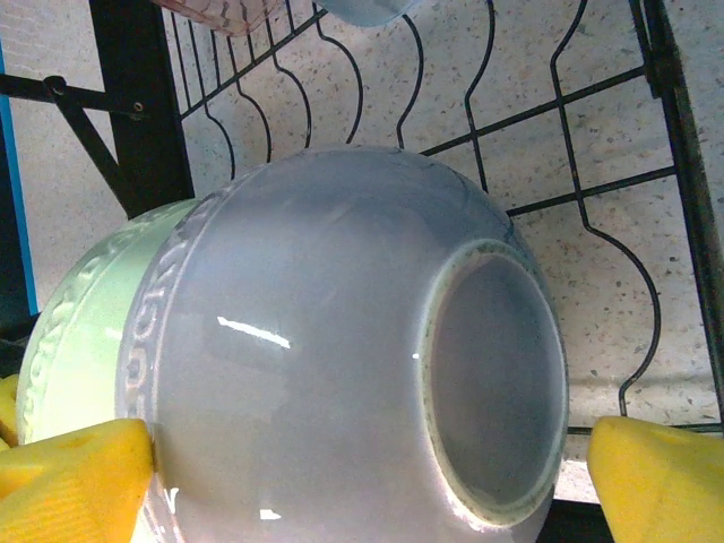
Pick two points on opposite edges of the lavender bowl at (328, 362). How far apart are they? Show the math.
True size ≈ 10.6 cm
Edge pixels: (120, 345), (562, 345)
Size in pixels = 562 - 120 = 442 px
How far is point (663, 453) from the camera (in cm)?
7.2
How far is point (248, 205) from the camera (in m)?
0.099
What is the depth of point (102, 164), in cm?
25.6
